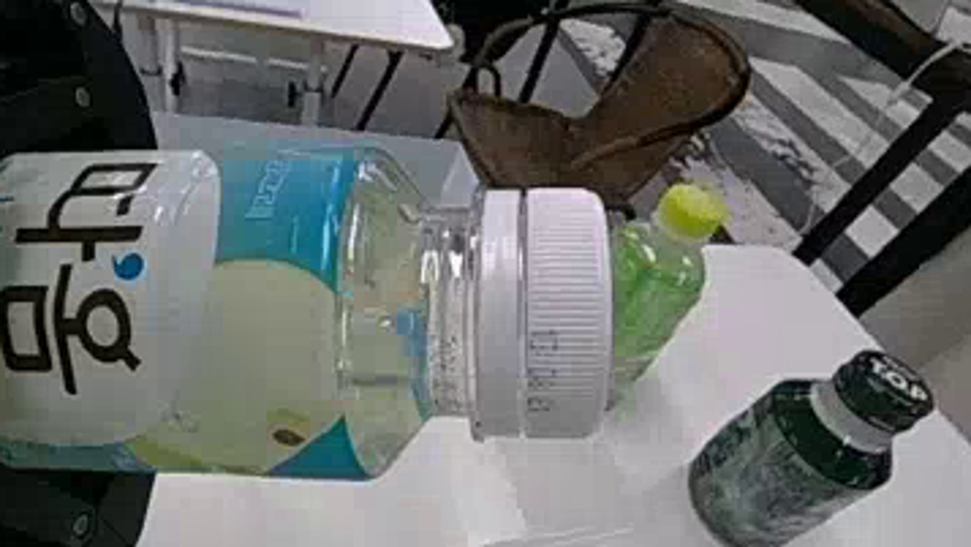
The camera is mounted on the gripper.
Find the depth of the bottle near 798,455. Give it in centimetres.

29

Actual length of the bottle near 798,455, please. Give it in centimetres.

13

